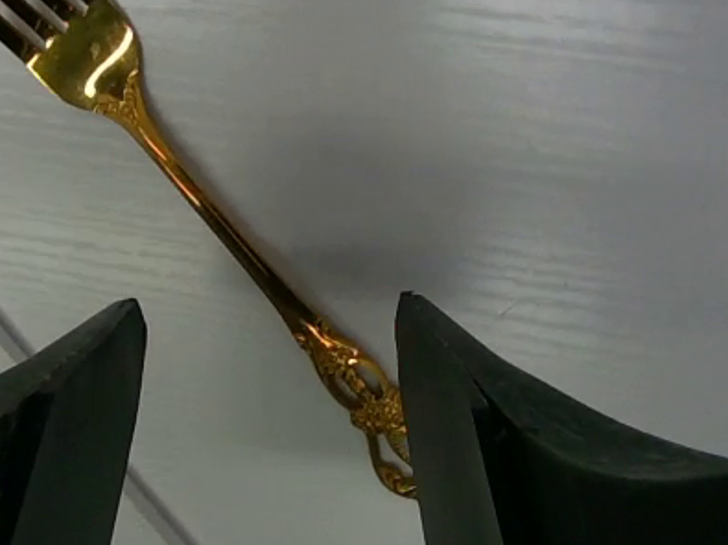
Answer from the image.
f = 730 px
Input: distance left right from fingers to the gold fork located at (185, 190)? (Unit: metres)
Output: Left: 0.022 metres
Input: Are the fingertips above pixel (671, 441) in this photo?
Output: Yes
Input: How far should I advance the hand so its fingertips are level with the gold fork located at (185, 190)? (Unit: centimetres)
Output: About 4.0 centimetres
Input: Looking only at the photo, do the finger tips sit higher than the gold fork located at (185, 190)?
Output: No
